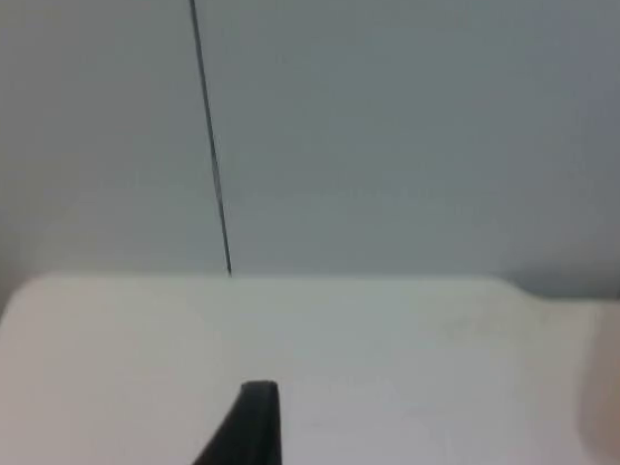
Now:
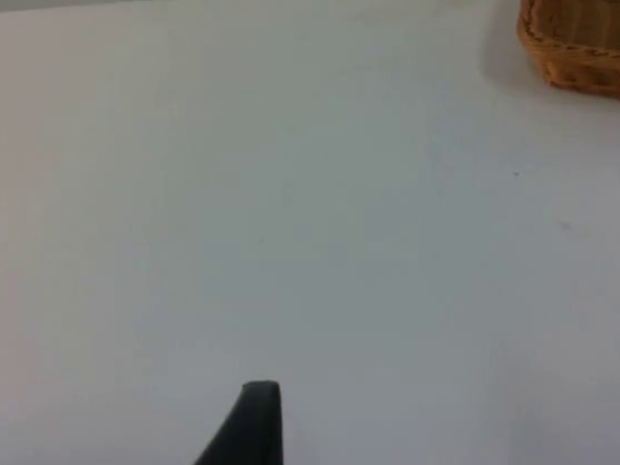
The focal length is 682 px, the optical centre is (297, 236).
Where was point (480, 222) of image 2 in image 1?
out of view
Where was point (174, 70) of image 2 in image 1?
[232, 381]
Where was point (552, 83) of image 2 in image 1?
out of view
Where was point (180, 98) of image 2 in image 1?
hidden
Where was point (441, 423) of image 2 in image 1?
out of view
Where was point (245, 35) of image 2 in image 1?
[313, 336]
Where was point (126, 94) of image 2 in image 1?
[178, 411]
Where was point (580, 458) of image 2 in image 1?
out of view
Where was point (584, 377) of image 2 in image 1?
out of view
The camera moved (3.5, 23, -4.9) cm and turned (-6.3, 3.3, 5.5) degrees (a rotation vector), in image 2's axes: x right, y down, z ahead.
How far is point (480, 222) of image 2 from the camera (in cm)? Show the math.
In image 1: out of view, so can't triangulate
Estimated depth ≈ 52.6 cm
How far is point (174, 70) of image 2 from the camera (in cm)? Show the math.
In image 1: (232, 381)
Lens distortion: small
With the camera's turn undone = (232, 381) rotated by (6.3, -3.3, -5.5) degrees = (204, 312)
Shift in y = 312 − 70 = 242 px
Pixels from centre = 312 − 236 = 76 px
Depth = (focal length × move down − pixels from centre × move ahead) / shift = (682 × 23 − 76 × (-4.9)) / 242 = (15686 − (-372.4)) / 242 = 16058.4 / 242 = 66.4 cm
